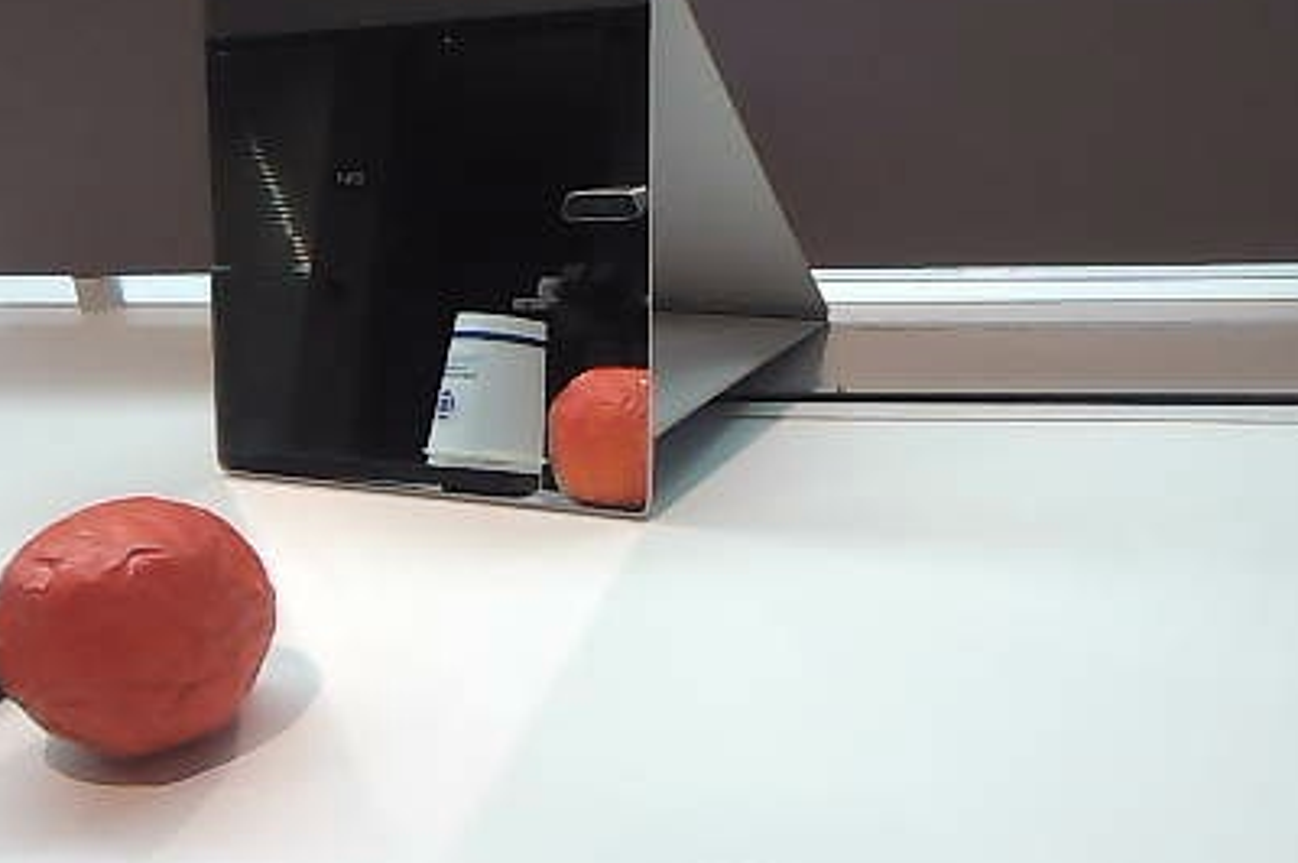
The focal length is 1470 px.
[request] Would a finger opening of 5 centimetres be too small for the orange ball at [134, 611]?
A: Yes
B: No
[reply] A
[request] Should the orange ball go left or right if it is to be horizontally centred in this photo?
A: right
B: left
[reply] A
